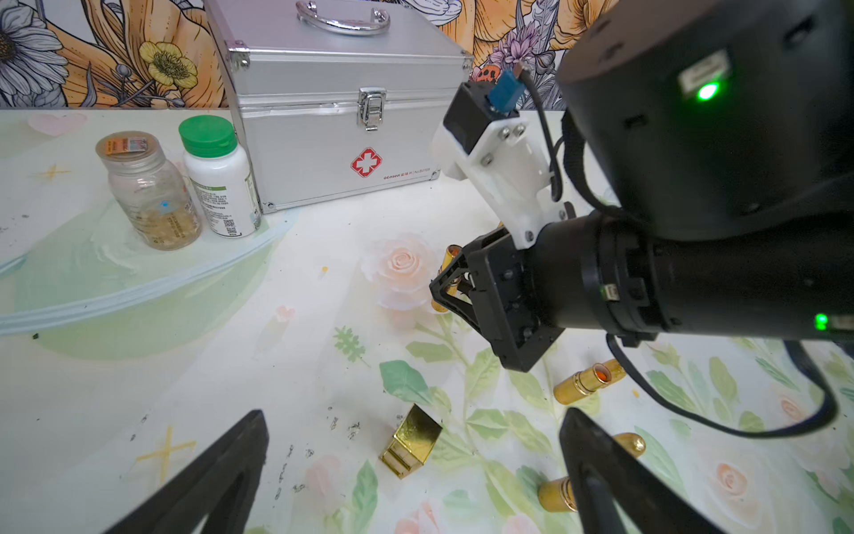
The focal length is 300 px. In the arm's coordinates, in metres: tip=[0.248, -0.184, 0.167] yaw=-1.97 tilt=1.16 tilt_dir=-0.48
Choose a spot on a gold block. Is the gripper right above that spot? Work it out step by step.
Gold block: pixel (407, 451)
Where the gripper would land: (373, 481)
Gap right in the image ≈ 0.013 m
Gap up in the image ≈ 0.008 m
Image right, in the arm's axes = (cos(yaw), sin(yaw)) = (cos(-1.97), sin(-1.97)) = (-0.389, -0.921)
Image up, in the arm's axes = (-sin(yaw), cos(yaw)) = (0.921, -0.389)
Move = gap right × image right + gap up × image up = 0.013 × (-0.389, -0.921) + 0.008 × (0.921, -0.389) = (0.002, -0.015) m
Target = tip + move = (0.248, -0.184) + (0.002, -0.015) = (0.250, -0.199) m
Length of the move = √(0.002² + (-0.015)²) = 0.015 m
Lined up (within 0.02 m)? 0.015 < 0.02, so yes
